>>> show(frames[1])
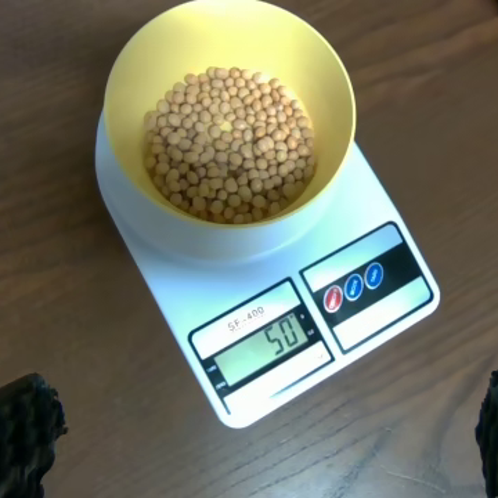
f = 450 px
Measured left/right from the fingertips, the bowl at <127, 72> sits 0.068 metres to the left.
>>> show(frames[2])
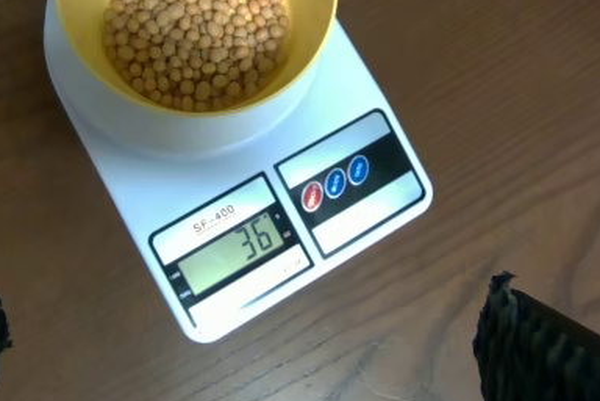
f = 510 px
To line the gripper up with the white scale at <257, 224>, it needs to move 0.007 metres to the right.
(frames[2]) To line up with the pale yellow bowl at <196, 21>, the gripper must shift left.
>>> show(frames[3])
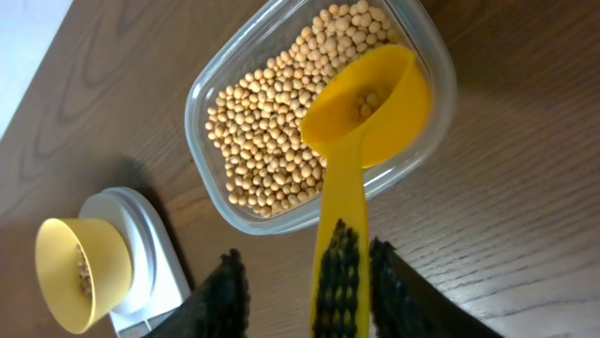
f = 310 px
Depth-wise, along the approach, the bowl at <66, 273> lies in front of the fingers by 0.192 metres.
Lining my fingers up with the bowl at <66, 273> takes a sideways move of 0.269 metres to the left.
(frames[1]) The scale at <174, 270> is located 0.166 metres from the end effector's fingertips.
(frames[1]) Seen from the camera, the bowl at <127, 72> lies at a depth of 0.213 metres.
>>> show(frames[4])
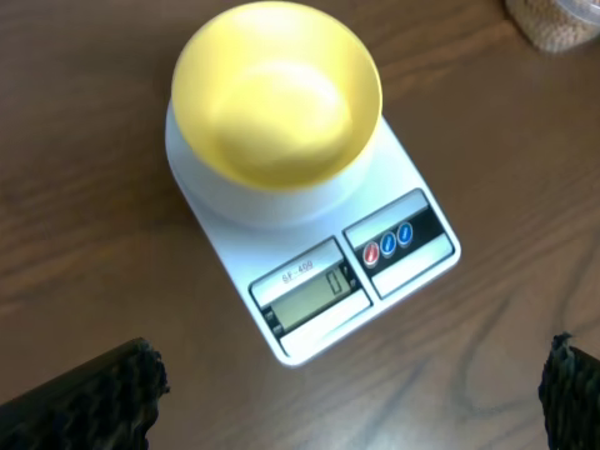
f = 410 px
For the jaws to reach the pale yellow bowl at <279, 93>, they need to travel 0.052 metres to the left, 0.032 metres up and 0.216 metres forward.
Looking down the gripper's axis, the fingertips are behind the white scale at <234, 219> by 0.165 metres.
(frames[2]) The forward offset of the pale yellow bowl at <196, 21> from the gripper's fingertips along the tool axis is 0.177 metres.
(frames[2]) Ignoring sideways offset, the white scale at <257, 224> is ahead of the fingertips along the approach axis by 0.142 metres.
